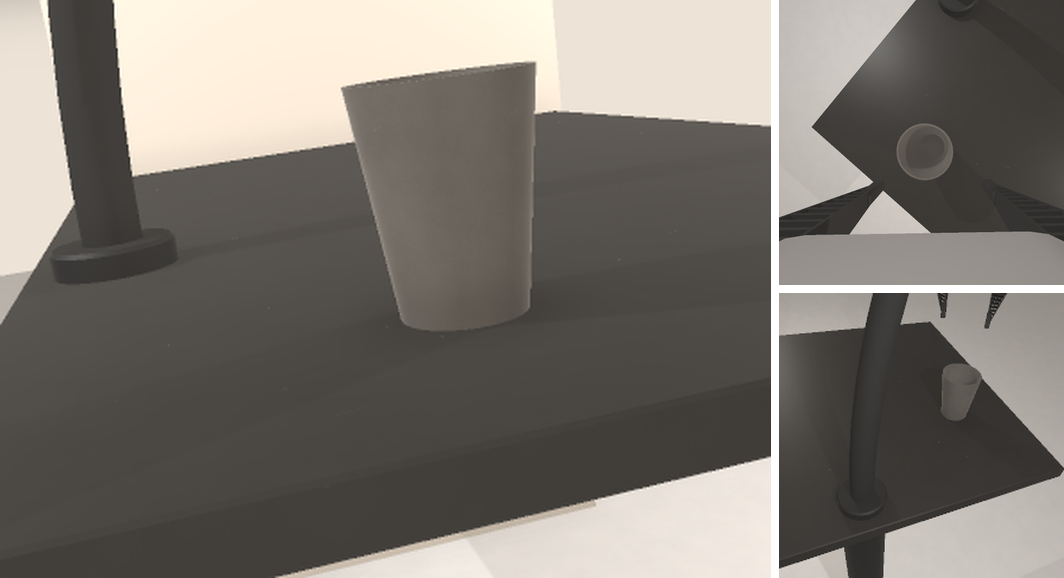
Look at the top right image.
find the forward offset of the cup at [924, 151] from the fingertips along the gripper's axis 0.219m
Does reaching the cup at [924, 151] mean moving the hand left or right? left
